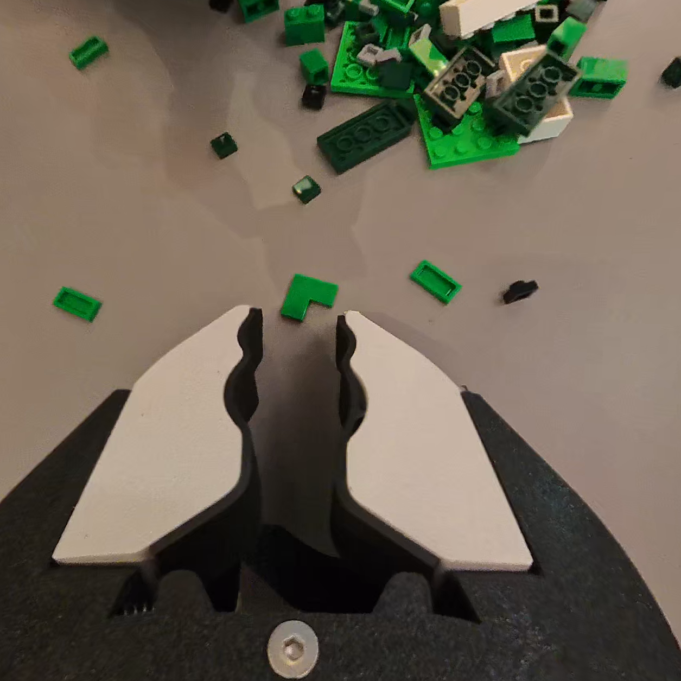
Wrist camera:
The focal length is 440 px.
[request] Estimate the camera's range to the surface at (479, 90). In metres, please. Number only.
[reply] 0.167
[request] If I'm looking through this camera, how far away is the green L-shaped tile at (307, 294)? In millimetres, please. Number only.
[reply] 153
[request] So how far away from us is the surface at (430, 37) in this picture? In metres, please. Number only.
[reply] 0.176
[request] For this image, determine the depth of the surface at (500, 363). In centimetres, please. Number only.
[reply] 15.0
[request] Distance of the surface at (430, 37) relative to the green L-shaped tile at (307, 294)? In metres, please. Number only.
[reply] 0.114
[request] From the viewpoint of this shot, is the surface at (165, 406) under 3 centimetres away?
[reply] No
